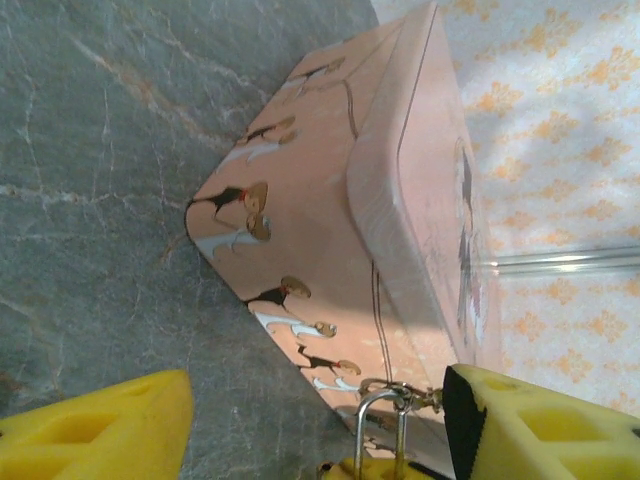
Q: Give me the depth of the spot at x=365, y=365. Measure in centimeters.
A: 17.8 cm or so.
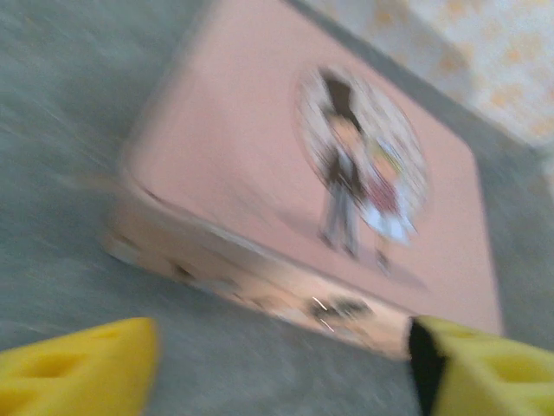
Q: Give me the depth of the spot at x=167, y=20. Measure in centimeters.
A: 28.1 cm or so.
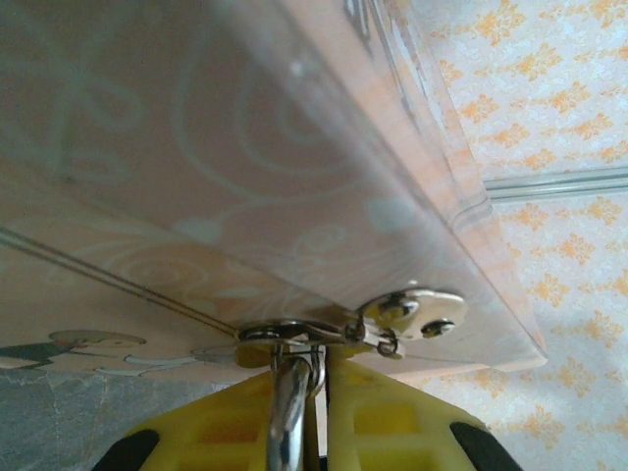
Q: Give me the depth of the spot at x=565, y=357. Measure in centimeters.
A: 61.1 cm or so.
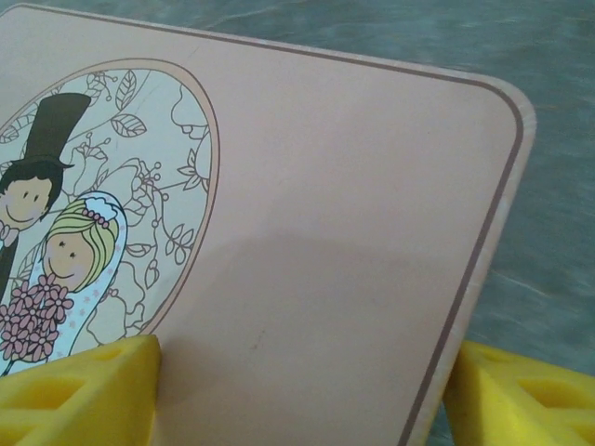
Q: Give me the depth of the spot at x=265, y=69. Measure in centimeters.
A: 11.2 cm or so.
